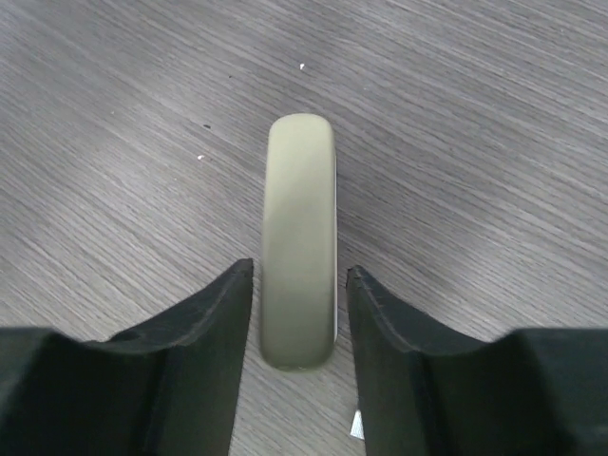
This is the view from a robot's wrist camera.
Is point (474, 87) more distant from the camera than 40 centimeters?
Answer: no
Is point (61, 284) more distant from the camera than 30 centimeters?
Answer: no
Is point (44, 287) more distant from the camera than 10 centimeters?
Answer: yes
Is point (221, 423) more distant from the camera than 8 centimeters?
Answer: yes
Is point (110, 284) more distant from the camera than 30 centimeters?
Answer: no
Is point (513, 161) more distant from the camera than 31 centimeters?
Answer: no
